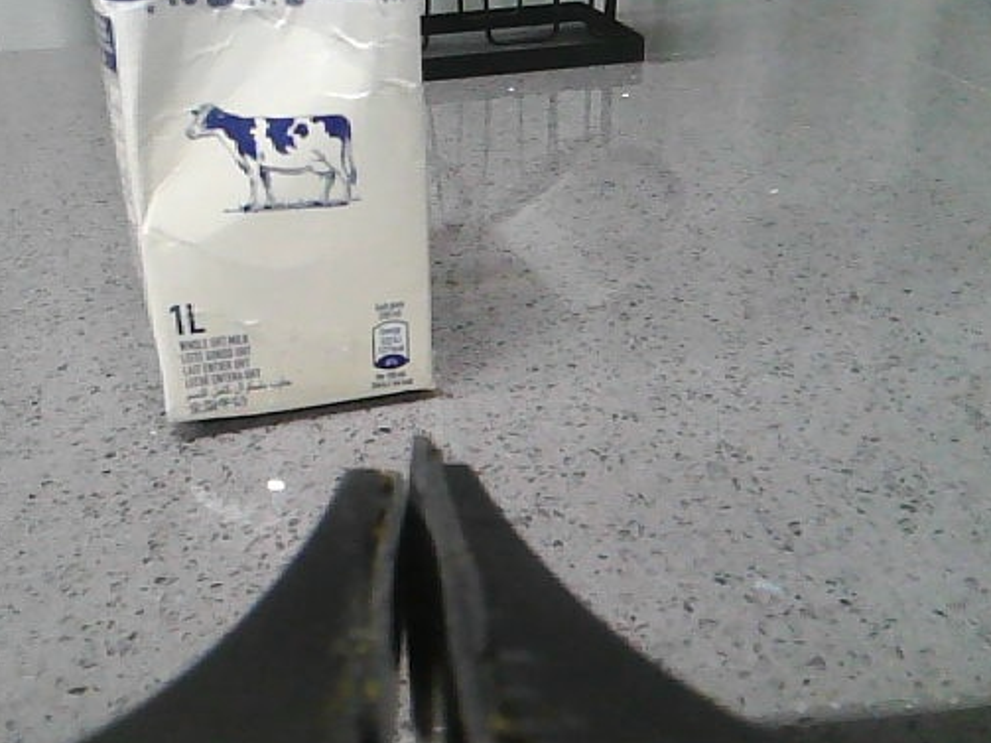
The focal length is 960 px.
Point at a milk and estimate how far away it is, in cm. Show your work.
Position in the image: (257, 4)
Edge pixels: (119, 150), (422, 131)
Apparent span = sqrt((422 - 119)^2 + (150 - 131)^2) = 304 px
Actual span: about 7.3 cm
Distance from the camera = focal length * actual span / apparent span = 960 * 7.3 / 304 = 23.1 cm
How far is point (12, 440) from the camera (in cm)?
26.7
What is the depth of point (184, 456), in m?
0.26
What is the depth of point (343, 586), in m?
0.09
